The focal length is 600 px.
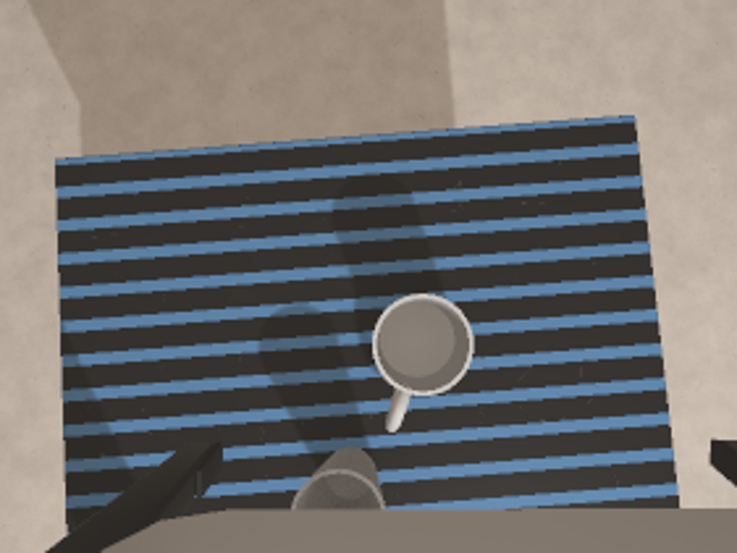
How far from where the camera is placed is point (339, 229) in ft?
1.766

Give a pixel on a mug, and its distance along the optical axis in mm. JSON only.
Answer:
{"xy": [420, 349], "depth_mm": 524}

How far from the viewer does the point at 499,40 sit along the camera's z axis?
1.226 m

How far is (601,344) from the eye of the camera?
1.713 ft

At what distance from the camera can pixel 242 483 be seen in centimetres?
52.7

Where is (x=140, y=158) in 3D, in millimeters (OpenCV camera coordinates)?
(-204, -106, 550)

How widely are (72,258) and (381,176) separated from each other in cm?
28.4

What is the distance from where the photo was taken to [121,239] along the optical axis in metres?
0.546

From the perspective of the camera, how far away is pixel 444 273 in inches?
20.94

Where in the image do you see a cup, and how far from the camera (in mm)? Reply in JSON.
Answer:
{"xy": [342, 486], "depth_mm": 520}

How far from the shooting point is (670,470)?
513mm

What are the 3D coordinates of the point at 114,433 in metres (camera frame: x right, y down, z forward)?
(-0.219, 0.136, 0.534)

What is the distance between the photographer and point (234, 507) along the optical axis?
0.526 m
